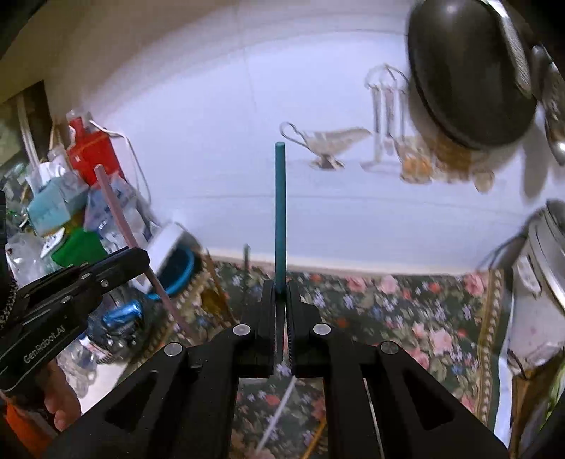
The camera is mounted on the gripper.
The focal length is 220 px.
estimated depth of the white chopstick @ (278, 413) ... 26.4 centimeters.
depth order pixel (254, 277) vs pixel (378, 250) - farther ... Pixel (254, 277).
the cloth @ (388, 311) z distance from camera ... 37.5 centimeters.
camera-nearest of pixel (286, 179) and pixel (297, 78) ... Pixel (297, 78).
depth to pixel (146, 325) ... 40.0 centimeters.
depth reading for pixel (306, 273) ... 47.1 centimeters.
